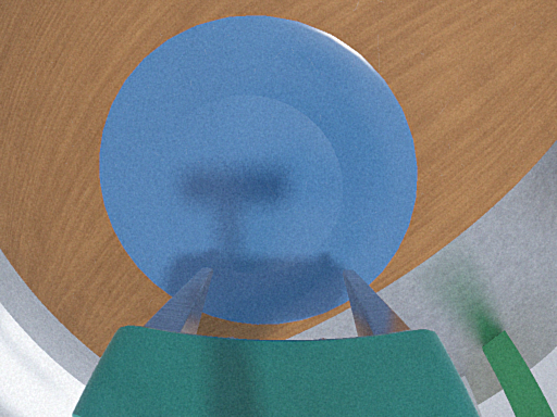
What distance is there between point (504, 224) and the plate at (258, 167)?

I'd say 1.371 m.

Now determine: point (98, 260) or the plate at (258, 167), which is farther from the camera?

The more distant is point (98, 260).

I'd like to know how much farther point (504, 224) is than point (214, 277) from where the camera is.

Depth difference is 0.676 m.

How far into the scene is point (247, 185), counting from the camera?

0.187 m or so.

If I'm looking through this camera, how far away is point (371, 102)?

Roughly 0.147 m.

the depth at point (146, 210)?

Its depth is about 0.196 m.

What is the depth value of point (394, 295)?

The depth is 1.084 m.

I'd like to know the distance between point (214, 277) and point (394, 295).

Roughly 1.131 m.

